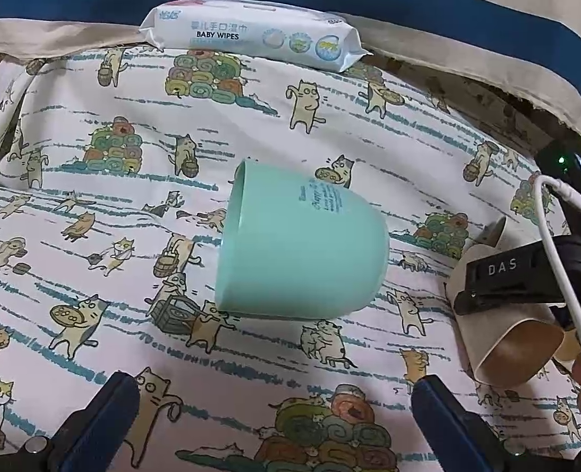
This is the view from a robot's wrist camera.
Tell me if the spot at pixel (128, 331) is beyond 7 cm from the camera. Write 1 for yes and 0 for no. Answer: 1
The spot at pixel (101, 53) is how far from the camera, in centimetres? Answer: 25.4 cm
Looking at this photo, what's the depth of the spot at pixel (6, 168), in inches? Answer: 10.4 in
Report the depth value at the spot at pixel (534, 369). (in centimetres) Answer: 18.7 cm
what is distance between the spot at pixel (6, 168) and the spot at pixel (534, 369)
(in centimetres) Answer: 56.2 cm
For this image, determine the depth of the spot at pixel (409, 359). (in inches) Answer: 7.9 in
